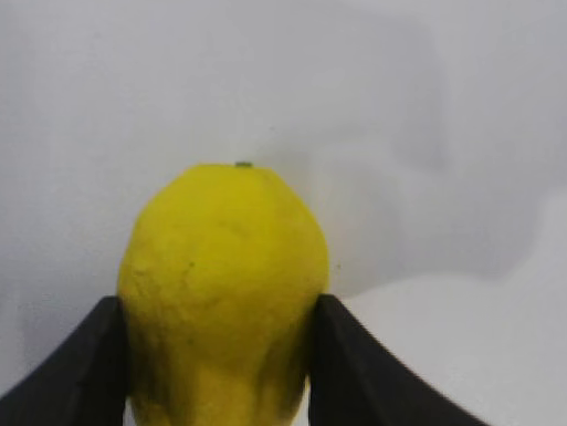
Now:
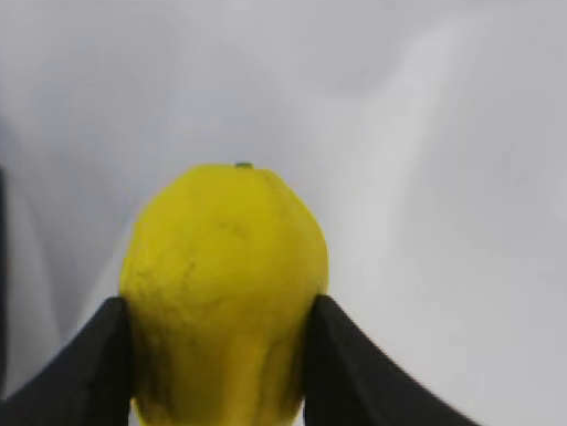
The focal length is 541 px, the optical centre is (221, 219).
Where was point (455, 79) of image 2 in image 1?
[463, 71]
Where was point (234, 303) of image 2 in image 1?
moved
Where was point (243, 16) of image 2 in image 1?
[122, 9]
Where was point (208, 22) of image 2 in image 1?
[72, 25]
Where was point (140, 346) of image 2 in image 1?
on the gripper
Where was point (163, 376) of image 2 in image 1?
moved
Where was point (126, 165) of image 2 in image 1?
out of view
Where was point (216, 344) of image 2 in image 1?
moved
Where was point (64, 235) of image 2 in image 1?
out of view
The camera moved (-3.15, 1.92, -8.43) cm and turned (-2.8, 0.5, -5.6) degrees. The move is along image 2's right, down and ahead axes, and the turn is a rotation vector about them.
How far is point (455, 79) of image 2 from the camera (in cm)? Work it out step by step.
Match in image 1: (463, 71)
Lens distortion: small
With the camera's turn undone = (463, 71) rotated by (2.8, -0.5, 5.6) degrees = (475, 67)
Disparity in x = 475 - 455 = 20 px
Pixels from centre = 475 - 221 = 254 px
Depth = (focal length · move right - pixels from centre · move ahead) / disparity = (541 · (-3.15) - 254 · (-8.43)) / 20 = (-1704.15 - (-2141.22)) / 20 = 437.07 / 20 = 21.9 cm
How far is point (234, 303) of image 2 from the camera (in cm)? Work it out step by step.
Match in image 1: it moved, so can't triangulate
Depth by eye ≈ 10.7 cm
